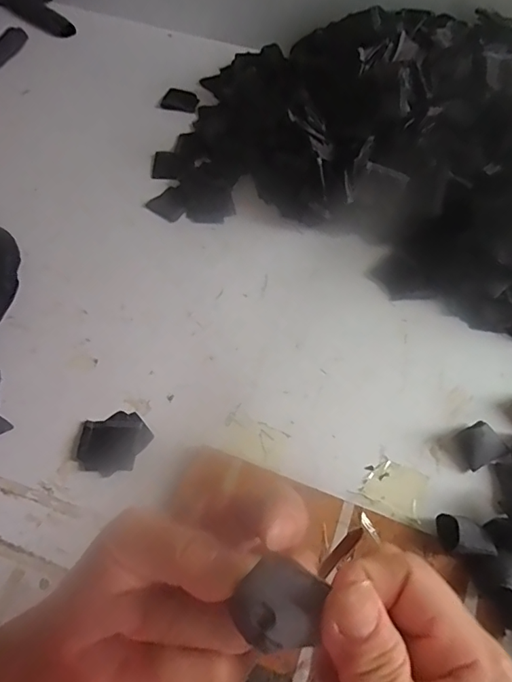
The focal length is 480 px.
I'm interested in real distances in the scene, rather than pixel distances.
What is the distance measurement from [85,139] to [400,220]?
1.455 ft

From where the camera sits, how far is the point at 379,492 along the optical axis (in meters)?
0.43

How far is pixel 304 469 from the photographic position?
43.4 cm

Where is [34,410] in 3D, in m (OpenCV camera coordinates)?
(-0.212, 0.067, 0.456)

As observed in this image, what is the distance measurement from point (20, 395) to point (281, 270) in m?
0.31

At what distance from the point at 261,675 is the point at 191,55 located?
0.84m

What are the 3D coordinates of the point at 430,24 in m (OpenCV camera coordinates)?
(0.223, -0.406, 0.616)

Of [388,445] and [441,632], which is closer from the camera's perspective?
[441,632]

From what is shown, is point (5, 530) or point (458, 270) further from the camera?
point (458, 270)

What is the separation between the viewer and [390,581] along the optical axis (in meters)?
0.16

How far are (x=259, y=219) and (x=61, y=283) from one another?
25.2 centimetres

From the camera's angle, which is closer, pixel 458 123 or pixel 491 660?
pixel 491 660

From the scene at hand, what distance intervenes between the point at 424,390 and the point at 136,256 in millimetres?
355

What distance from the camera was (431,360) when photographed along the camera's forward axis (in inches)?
19.85

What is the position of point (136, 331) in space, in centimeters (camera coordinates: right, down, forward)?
(-12.8, -1.0, 50.9)

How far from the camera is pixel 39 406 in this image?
45.8cm

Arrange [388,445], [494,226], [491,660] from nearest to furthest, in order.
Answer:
1. [491,660]
2. [388,445]
3. [494,226]

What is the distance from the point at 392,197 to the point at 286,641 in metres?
0.52

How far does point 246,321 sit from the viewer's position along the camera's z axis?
0.52 metres

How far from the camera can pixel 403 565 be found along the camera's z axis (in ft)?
0.54

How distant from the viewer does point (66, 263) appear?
1.830ft

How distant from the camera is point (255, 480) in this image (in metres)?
0.41

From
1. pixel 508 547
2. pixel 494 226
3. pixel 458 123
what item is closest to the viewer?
pixel 508 547
